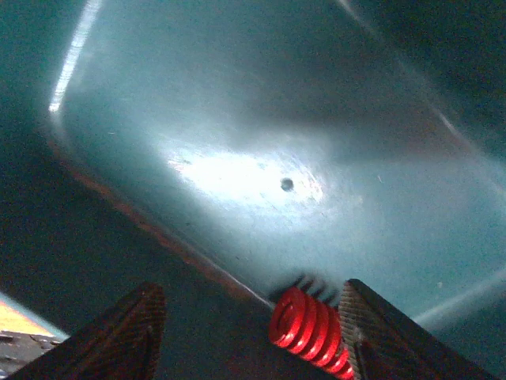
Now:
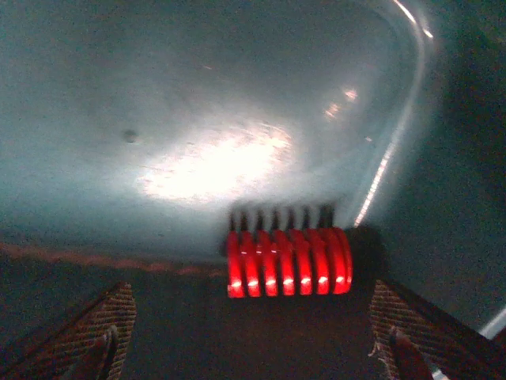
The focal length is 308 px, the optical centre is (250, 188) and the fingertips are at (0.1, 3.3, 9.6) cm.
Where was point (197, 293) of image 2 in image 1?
[236, 320]
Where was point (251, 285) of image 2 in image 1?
[298, 343]
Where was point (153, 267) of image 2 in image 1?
[215, 278]
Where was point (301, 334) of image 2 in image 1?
out of view
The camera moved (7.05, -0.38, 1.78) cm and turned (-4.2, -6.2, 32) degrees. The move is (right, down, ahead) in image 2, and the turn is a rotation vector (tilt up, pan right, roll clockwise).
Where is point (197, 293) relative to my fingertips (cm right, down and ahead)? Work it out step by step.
Same point in image 1: (236, 320)
Lens distortion: small
With the camera's turn undone = (236, 320) rotated by (4.2, 6.2, -32) degrees = (333, 275)
Parallax in x = 333 - 197 = 136 px
Pixels from centre = 333 - 250 = 83 px
Depth = (focal length · move right - pixels from centre · move ahead) / parallax = (308 · 7.05 - 83 · 1.78) / 136 = (2171.4 - 147.74) / 136 = 2023.66 / 136 = 14.9 cm
Right of the camera = (x - centre x) · depth / focal length = (197 - 250) · 14.9 / 308 = -2.6 cm
Down from the camera = (y - centre y) · depth / focal length = (293 - 188) · 14.9 / 308 = 5.1 cm
From the fingertips = (right, down, depth) - fingertips = (-2.6, 5.1, 14.9) - (0.1, 3.3, 9.6) = (-2.7, 1.8, 5.3) cm
Would the fingertips close on that exact spot? no
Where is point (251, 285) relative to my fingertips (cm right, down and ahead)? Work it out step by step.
Same point in image 1: (298, 343)
Lens distortion: small
With the camera's turn undone = (298, 343) rotated by (4.2, 6.2, -32) degrees = (399, 264)
Parallax in x = 399 - 251 = 148 px
Pixels from centre = 399 - 250 = 149 px
Depth = (focal length · move right - pixels from centre · move ahead) / parallax = (308 · 7.05 - 149 · 1.78) / 148 = (2171.4 - 265.22) / 148 = 1906.18 / 148 = 12.9 cm
Right of the camera = (x - centre x) · depth / focal length = (251 - 250) · 12.9 / 308 = 0.0 cm
Down from the camera = (y - centre y) · depth / focal length = (285 - 188) · 12.9 / 308 = 4.1 cm
From the fingertips = (right, down, depth) - fingertips = (0.0, 4.1, 12.9) - (0.1, 3.3, 9.6) = (-0.1, 0.8, 3.3) cm
Would the fingertips close on that exact spot? no
